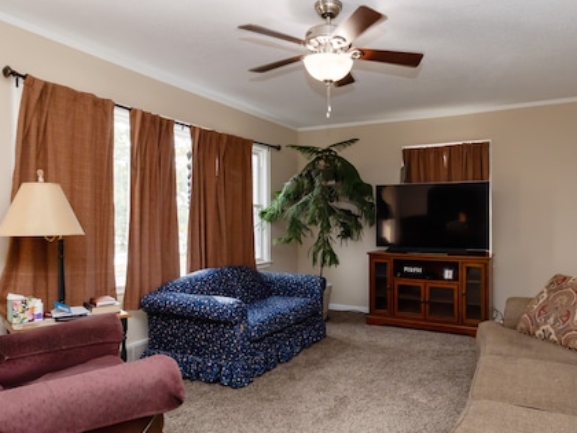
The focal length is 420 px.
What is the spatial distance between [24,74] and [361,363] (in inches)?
123

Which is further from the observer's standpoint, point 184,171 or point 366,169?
point 366,169

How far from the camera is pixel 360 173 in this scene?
17.6 feet

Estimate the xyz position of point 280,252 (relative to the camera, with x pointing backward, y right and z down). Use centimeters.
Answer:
(-544, -8, 47)

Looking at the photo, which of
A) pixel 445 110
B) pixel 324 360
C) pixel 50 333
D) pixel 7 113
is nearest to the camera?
pixel 50 333

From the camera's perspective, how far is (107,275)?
127 inches

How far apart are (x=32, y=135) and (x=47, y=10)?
75 cm

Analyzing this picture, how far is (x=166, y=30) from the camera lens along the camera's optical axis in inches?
117

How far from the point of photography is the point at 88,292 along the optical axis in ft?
10.1

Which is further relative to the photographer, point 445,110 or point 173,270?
point 445,110

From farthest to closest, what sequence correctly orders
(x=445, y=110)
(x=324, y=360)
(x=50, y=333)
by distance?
(x=445, y=110) > (x=324, y=360) > (x=50, y=333)

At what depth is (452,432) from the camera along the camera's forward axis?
1.43 meters

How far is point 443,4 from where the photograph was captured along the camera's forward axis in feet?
8.07

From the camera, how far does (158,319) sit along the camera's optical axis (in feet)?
10.9

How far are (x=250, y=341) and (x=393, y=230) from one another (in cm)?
234

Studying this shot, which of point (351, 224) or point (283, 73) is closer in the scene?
point (283, 73)

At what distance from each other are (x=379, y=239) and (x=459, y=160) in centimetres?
127

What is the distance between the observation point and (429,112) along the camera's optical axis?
189 inches

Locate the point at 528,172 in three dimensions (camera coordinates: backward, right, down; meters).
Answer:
(-4.40, 2.63, -0.48)

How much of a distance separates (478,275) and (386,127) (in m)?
2.15

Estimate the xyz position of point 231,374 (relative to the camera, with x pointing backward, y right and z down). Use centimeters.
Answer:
(-300, -40, 113)

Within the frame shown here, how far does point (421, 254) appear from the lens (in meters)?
4.41

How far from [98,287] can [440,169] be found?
12.1 ft
